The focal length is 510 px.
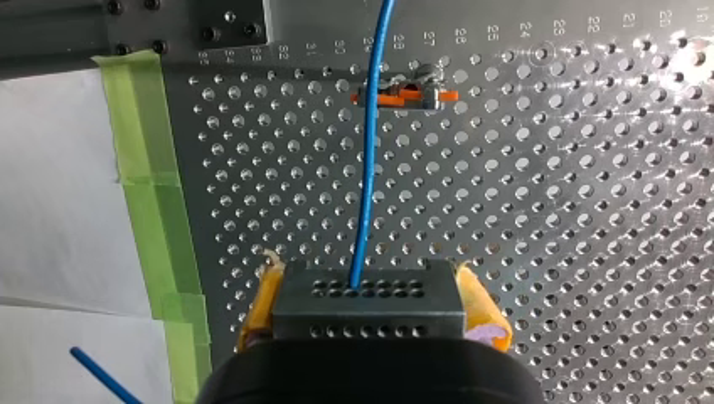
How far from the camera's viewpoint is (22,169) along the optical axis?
418 mm

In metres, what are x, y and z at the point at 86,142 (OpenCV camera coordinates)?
(-0.214, -0.058, 0.399)

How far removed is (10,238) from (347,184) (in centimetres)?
30.7

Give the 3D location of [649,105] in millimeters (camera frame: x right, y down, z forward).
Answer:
(181, -69, 318)

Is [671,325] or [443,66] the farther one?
[671,325]

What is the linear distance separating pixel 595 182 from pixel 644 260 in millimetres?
65

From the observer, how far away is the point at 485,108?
0.336 metres

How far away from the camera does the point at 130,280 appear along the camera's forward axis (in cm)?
43.1

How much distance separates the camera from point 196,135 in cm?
38.0

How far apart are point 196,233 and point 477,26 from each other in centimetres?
25.8

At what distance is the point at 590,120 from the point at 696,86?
0.205 feet

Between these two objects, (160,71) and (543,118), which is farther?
(160,71)

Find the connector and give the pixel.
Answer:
(369,324)

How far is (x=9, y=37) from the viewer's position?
1.273ft

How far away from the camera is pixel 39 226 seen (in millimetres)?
432

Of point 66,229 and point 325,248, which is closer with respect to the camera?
point 325,248

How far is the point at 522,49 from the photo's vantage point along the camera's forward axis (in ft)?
1.057

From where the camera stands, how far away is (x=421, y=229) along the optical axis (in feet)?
1.210
